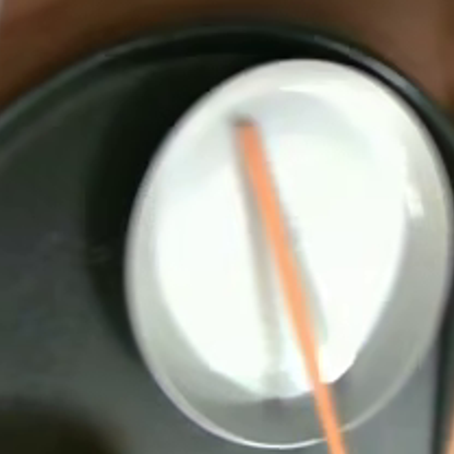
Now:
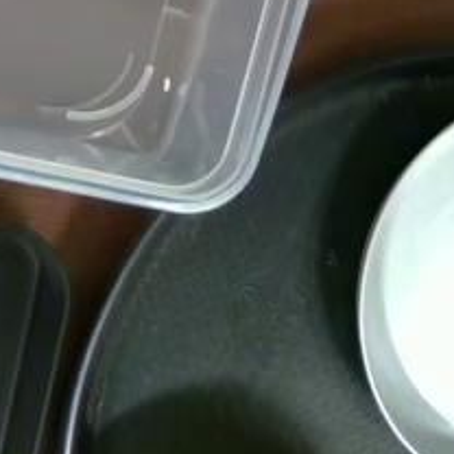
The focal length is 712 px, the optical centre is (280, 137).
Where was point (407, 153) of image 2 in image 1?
[155, 138]
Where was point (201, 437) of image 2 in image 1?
out of view
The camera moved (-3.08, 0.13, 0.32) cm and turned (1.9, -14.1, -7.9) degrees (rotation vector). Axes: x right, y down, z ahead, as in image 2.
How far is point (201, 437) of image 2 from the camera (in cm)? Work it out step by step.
Match in image 1: out of view, so can't triangulate
Estimated depth ≈ 30.0 cm
